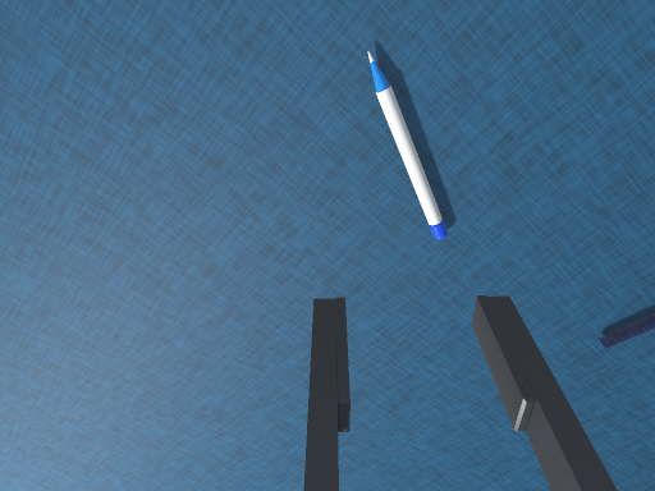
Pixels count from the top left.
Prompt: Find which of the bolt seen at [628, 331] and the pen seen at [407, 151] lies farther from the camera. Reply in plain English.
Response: The more distant is the bolt.

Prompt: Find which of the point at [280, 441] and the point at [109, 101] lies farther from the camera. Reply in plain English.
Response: The more distant is the point at [280, 441].

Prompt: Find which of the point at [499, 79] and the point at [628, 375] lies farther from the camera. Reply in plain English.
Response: The more distant is the point at [628, 375].

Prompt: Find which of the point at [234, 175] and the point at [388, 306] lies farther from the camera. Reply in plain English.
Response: The more distant is the point at [388, 306].

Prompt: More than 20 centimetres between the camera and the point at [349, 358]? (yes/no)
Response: Yes

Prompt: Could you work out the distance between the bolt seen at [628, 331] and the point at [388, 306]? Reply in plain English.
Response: Somewhere around 13.3 centimetres.

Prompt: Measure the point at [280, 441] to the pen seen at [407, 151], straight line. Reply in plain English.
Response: Roughly 22.5 centimetres.

